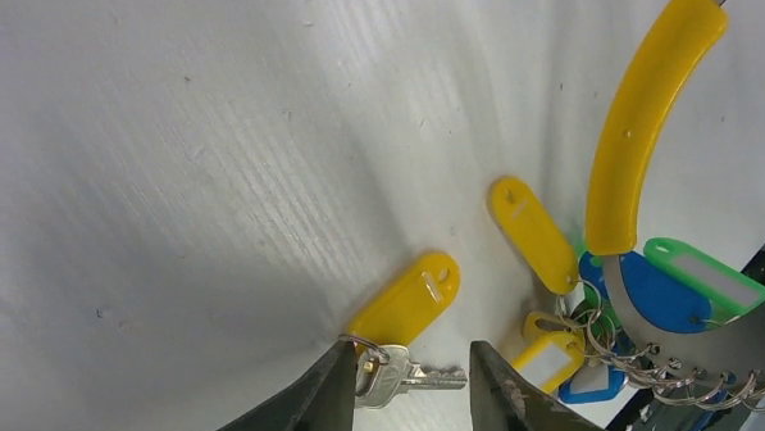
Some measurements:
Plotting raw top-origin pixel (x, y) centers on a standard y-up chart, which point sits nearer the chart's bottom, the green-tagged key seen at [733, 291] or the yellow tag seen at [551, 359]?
the green-tagged key
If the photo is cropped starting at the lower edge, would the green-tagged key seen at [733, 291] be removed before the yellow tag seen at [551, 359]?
no
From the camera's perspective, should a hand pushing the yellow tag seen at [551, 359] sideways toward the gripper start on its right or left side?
right
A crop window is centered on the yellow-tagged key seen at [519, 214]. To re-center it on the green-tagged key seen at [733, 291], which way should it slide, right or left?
right
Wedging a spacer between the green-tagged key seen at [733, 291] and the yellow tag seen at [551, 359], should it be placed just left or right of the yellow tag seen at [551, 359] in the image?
right
